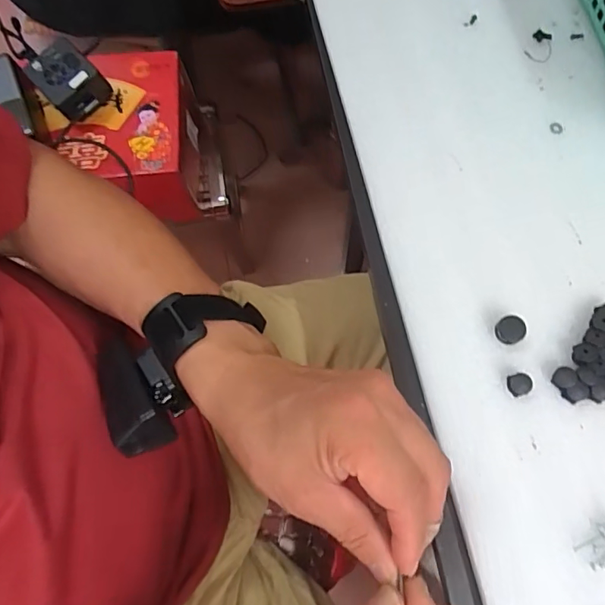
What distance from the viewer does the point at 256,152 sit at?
1196mm

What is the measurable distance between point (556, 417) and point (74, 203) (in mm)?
333

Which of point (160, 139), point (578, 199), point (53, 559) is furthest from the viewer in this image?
point (160, 139)

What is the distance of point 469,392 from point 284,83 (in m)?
1.10

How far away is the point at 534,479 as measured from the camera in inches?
10.92

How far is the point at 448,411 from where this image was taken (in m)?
0.30

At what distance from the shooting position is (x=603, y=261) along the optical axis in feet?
1.03

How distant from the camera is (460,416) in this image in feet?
0.97

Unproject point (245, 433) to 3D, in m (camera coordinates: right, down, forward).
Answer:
(-0.027, 0.063, 0.243)

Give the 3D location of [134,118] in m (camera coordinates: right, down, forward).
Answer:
(-0.231, -0.255, 0.720)

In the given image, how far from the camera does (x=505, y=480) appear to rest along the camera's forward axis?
0.915ft

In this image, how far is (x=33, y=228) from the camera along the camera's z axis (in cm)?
33.6

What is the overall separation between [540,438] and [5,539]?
0.944 ft

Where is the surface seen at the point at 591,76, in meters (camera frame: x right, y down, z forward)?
(0.217, -0.169, 0.357)

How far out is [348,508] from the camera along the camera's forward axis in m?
0.23

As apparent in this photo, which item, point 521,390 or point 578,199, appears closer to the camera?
point 521,390

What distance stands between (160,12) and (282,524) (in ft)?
2.64

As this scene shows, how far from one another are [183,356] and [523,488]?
0.20 m

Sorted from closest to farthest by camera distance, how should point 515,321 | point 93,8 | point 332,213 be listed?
1. point 515,321
2. point 93,8
3. point 332,213

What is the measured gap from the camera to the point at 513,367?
0.976 feet

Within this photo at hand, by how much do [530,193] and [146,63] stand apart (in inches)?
24.43

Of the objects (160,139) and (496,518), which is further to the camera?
(160,139)

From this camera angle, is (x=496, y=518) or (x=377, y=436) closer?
(x=377, y=436)
